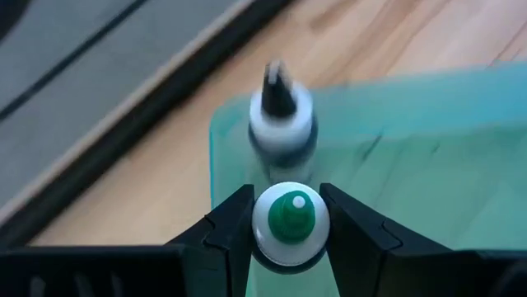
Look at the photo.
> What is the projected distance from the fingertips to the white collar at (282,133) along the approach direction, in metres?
roughly 0.007 m
